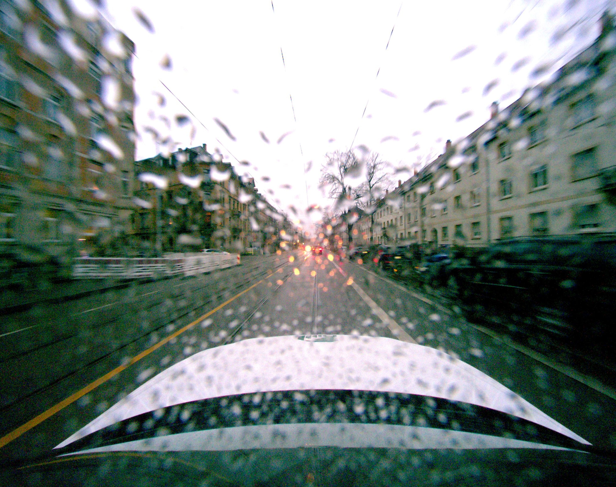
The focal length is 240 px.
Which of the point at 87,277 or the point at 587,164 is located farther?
the point at 587,164

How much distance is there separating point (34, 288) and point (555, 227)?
1065 inches

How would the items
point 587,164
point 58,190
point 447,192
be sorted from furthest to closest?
point 447,192 → point 58,190 → point 587,164

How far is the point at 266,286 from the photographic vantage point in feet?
31.1

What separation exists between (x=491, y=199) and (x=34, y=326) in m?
29.4

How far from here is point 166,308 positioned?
13060 millimetres

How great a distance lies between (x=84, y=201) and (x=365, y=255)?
74.1ft

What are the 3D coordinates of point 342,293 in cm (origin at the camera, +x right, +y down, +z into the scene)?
(115, 162, 779)

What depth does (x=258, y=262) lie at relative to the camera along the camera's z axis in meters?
21.5

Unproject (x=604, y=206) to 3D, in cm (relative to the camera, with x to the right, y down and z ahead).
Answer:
(1533, -186, 1193)

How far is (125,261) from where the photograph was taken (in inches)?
457

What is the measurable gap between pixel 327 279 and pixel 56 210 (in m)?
18.8

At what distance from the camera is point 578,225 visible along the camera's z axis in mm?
13360

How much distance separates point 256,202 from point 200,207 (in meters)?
40.6

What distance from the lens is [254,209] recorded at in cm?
6337

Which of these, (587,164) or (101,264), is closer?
(101,264)

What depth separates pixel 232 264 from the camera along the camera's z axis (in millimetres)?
20387

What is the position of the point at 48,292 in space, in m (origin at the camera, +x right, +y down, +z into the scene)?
(-10.90, 2.05, 10.34)

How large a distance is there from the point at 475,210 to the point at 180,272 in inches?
986

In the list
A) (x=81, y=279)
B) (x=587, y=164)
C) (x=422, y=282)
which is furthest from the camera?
(x=587, y=164)

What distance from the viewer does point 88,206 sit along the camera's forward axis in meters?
18.3

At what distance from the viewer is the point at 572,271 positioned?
3.70 meters
